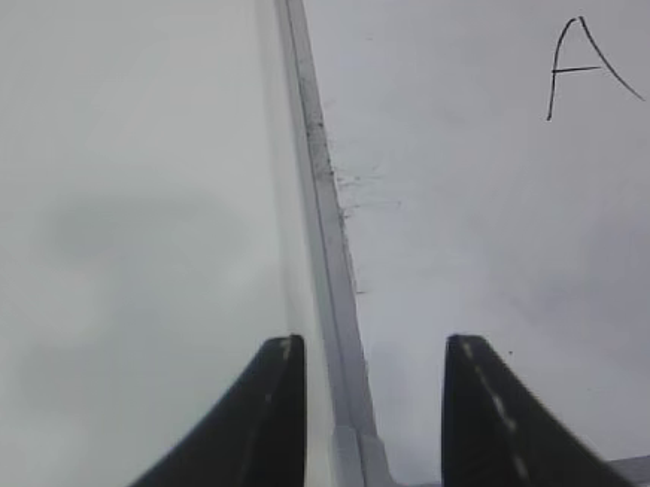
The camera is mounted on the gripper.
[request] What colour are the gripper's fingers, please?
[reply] Black
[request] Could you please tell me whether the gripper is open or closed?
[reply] It is open
[request] How far off is the spot @ (78, 163) from whoever took this picture in centimeters? No need to be exact. Return JSON.
[reply] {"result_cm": 42}
[request] How much distance separates the camera from the spot at pixel (406, 404) in centimeters? No need to be exact. Return JSON.
[reply] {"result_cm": 33}
[request] Does the spot at pixel (169, 172) fall at a range of less than 50 cm from the camera? Return JSON.
[reply] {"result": true}
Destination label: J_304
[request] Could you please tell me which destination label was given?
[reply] J_304
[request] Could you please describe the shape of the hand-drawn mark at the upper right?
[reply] The mark is shaped like a capital letter A.
